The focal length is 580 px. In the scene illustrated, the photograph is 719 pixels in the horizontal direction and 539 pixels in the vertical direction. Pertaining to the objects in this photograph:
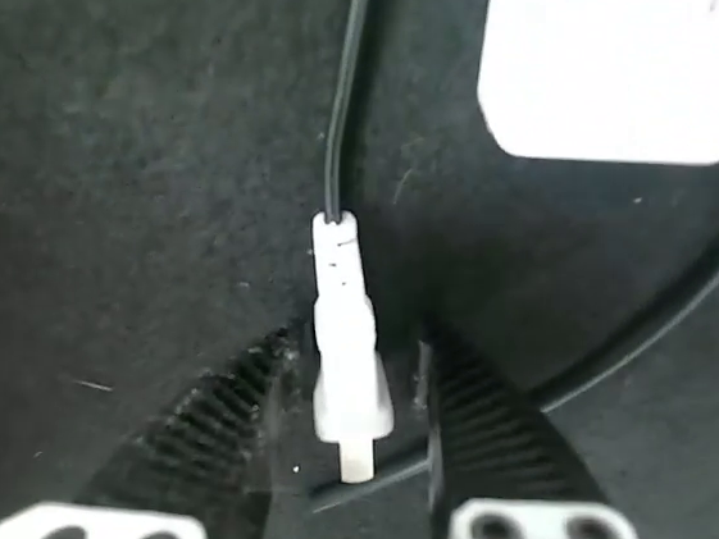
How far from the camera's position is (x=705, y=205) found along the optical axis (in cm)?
9.9

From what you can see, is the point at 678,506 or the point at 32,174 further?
the point at 678,506

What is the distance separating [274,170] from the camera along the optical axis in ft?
0.319

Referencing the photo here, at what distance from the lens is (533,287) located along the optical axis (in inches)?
4.36

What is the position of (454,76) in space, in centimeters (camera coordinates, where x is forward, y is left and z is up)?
(8.7, -1.4, 2.9)

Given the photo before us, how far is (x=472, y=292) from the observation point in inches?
4.40

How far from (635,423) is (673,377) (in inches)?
0.61

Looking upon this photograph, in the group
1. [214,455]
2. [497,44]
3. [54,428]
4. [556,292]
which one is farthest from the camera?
[54,428]

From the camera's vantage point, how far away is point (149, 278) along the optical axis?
0.111 meters

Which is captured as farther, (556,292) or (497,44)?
(556,292)

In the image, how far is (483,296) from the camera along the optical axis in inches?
4.42

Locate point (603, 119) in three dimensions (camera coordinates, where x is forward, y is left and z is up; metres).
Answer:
(0.069, -0.029, 0.018)

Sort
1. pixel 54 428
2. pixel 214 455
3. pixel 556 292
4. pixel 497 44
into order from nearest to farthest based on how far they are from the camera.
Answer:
1. pixel 497 44
2. pixel 214 455
3. pixel 556 292
4. pixel 54 428

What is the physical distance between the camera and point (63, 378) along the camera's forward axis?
128 mm

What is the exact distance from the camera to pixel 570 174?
0.317 feet

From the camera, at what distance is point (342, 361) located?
103 millimetres

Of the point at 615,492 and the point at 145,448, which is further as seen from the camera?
the point at 615,492

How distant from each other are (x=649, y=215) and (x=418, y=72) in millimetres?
48

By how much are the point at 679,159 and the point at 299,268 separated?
2.53 inches

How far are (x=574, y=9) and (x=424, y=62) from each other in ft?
0.090

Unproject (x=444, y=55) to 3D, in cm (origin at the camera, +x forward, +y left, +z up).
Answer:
(8.6, -1.2, 3.2)

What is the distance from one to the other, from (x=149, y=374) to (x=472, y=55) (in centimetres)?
9.2
